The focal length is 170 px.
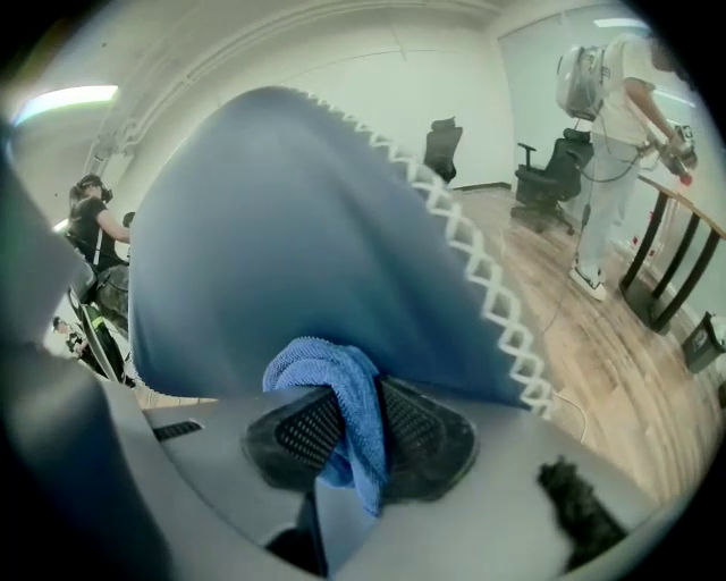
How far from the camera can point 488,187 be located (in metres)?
2.018

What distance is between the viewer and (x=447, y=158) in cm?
138.8

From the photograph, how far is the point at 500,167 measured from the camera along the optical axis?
5.685ft

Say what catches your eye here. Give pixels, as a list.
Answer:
- cloth (361, 411)

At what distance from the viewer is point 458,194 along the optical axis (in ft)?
6.704

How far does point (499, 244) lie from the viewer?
1.106m

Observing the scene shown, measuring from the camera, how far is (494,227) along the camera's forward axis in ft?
4.228

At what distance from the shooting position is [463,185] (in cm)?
200.7
